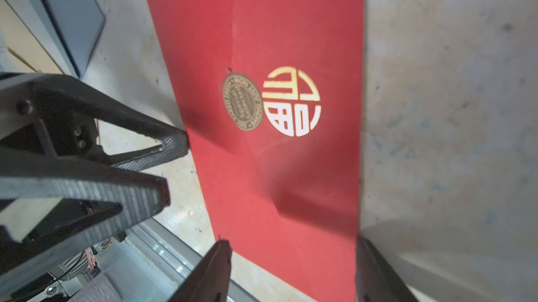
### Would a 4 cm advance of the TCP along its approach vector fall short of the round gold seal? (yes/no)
No

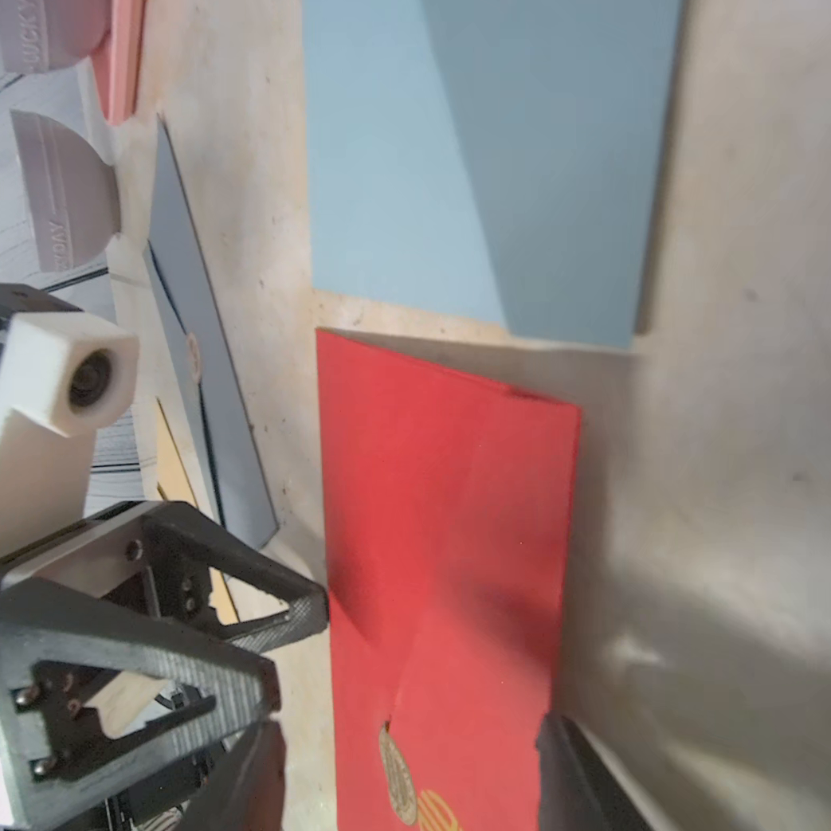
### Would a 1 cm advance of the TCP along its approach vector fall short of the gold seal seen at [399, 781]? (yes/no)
Yes

